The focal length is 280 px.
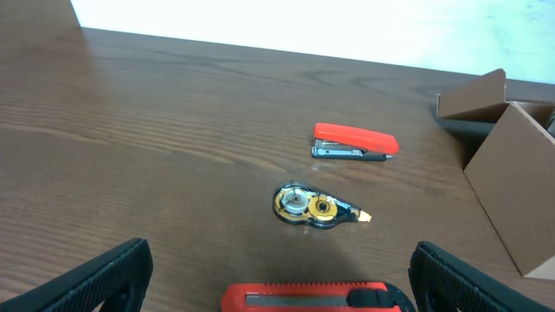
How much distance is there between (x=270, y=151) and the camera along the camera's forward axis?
1.158 feet

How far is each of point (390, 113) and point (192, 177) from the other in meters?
0.306

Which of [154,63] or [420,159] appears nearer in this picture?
[420,159]

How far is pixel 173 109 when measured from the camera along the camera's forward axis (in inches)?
16.12

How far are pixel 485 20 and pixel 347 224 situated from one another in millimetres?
484

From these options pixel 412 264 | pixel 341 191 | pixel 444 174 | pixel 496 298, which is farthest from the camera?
pixel 444 174

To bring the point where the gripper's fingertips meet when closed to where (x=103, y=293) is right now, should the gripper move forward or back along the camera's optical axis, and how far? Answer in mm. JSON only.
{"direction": "back", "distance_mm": 22}

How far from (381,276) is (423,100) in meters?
0.340

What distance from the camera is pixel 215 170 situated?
0.324 metres

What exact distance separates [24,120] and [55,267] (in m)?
0.251

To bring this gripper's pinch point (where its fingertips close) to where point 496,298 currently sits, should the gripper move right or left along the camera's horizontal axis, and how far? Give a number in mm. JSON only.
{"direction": "right", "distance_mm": 48}

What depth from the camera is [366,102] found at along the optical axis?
17.80 inches

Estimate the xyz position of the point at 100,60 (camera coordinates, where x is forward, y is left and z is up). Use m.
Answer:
(0.514, 0.332, 0.178)

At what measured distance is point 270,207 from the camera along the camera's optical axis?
11.38 inches

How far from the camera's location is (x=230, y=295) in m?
0.214

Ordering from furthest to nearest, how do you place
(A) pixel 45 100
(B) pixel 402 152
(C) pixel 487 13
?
(C) pixel 487 13 → (A) pixel 45 100 → (B) pixel 402 152

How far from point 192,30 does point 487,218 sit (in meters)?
0.599

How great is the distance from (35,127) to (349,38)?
529mm

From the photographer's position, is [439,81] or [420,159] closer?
[420,159]

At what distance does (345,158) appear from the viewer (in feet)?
1.133

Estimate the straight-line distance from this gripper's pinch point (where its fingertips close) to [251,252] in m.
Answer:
0.166

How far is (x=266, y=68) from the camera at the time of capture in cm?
52.3

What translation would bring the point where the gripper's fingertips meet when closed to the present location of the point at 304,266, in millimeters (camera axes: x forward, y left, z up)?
(149, -23, -62)

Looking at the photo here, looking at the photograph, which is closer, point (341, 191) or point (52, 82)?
point (341, 191)

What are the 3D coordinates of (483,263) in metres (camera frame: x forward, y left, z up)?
(0.255, -0.186, -0.098)

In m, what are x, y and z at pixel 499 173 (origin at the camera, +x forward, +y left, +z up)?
(0.283, -0.224, -0.017)

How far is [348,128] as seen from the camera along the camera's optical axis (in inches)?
13.12
